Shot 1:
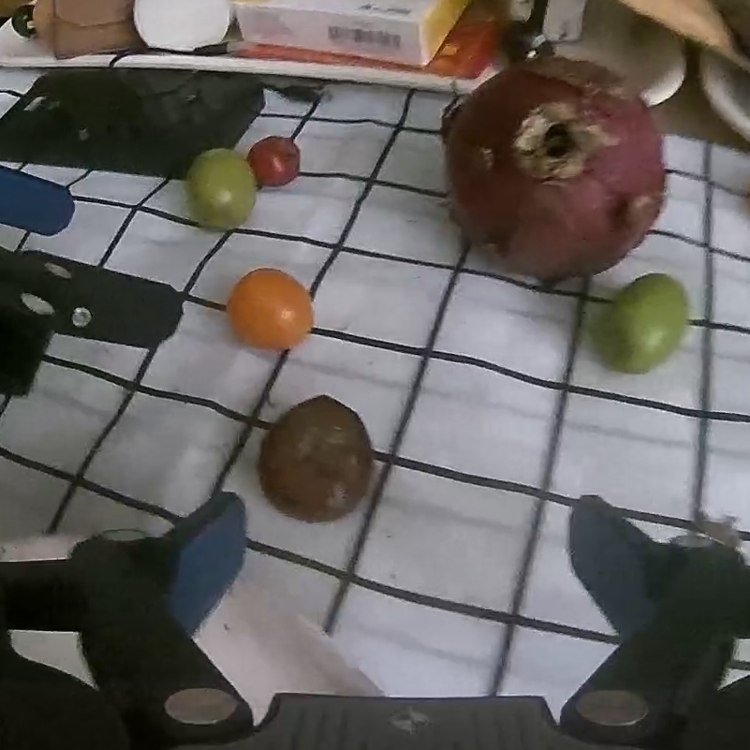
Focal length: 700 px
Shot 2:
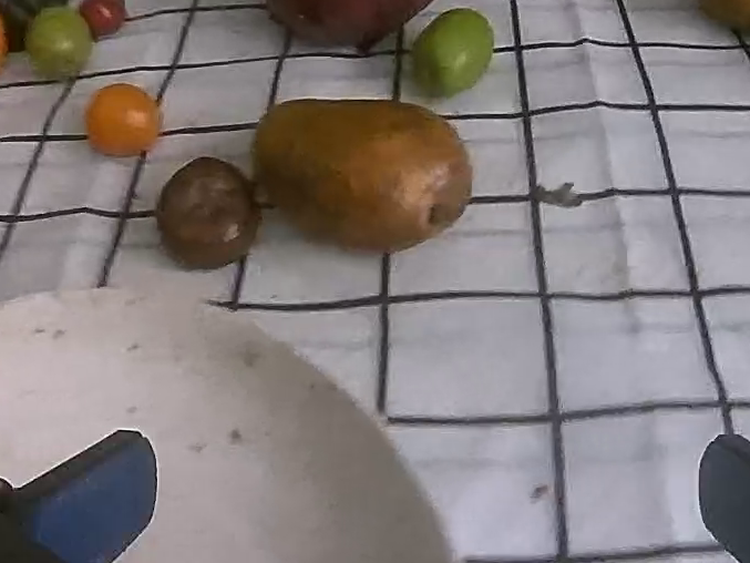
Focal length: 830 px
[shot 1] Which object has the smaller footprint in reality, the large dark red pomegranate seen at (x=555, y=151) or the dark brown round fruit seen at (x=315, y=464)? The dark brown round fruit
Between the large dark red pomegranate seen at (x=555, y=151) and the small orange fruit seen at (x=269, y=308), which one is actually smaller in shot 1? The small orange fruit
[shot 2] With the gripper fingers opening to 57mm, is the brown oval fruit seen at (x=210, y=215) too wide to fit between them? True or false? False
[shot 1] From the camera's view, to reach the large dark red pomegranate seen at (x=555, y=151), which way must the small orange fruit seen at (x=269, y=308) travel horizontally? Right
